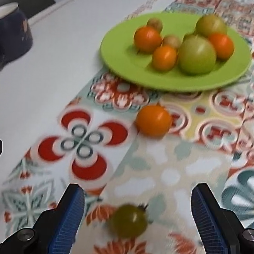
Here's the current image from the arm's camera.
The width of the loose orange at <154, 121> is 3.5 cm.
Depth-wise, of the green plate at <119, 59> and the small green tomato at <129, 220>, the nearer is the small green tomato.
The image puts the loose orange at <154, 121> at a depth of 22.4 cm.
The actual distance between the small green tomato at <129, 220> and the loose orange at <154, 121> is close to 9.7 cm.
